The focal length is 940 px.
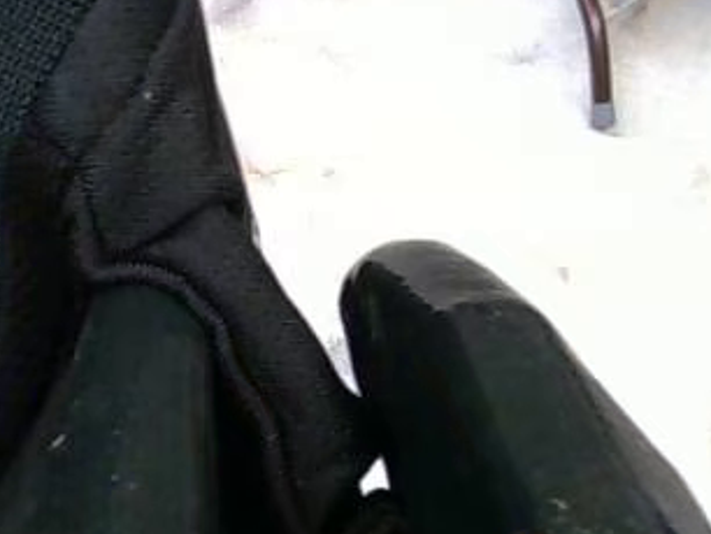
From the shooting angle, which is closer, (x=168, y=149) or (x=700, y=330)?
(x=168, y=149)

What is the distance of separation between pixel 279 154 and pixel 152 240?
96.0 cm

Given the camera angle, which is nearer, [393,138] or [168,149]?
[168,149]

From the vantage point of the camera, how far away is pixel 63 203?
8.2cm

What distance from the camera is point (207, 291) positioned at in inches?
3.19

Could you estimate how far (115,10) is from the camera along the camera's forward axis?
0.262 feet

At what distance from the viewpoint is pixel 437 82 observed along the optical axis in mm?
1101

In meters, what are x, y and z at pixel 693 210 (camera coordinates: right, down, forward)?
(0.357, -0.059, 1.061)

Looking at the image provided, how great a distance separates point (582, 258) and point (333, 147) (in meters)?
0.287

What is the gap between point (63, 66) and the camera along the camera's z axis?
7.9 centimetres

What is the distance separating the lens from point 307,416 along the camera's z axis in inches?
3.17

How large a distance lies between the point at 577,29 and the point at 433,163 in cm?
26.5

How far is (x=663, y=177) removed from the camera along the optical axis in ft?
3.528

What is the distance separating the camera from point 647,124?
3.630 ft

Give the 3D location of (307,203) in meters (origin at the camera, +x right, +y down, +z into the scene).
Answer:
(-0.051, -0.068, 1.009)

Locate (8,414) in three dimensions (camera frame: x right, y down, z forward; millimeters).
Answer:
(-34, 14, 88)

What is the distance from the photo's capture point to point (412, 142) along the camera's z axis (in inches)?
41.68

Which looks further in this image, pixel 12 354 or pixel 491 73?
pixel 491 73

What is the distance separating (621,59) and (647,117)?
83 mm

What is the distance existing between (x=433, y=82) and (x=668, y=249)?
1.023ft
